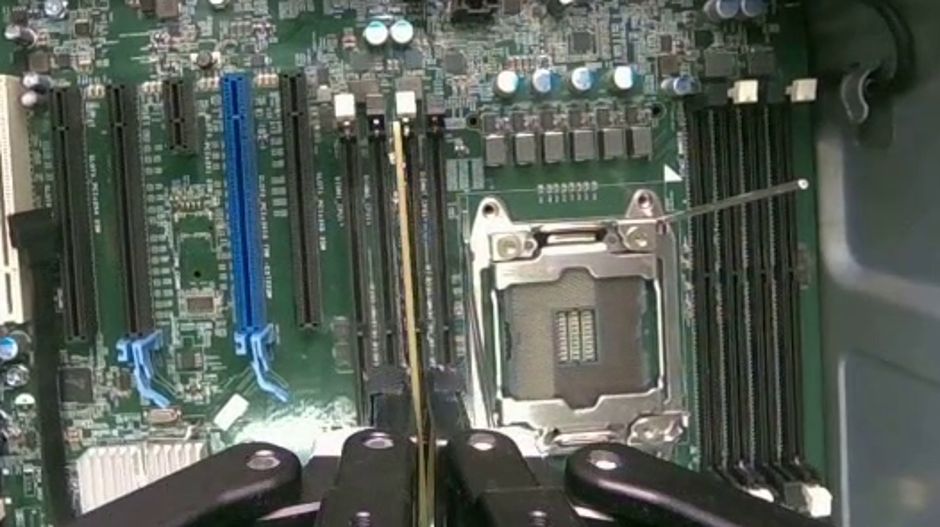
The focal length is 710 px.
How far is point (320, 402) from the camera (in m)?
0.256
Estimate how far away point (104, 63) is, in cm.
25.4
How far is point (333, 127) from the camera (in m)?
0.255
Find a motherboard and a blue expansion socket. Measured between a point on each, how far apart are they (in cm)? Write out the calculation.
Motherboard: pixel (331, 170), depth ≈ 25.5 cm
Blue expansion socket: pixel (243, 186), depth ≈ 24.5 cm
Difference in the image plane ≈ 3.0 cm
Depth difference = 25.5 − 24.5 = 1.0 cm
Total distance = √(difference in the image plane² + depth difference²) = √(3.0² + 1.0²) = 3.2 cm
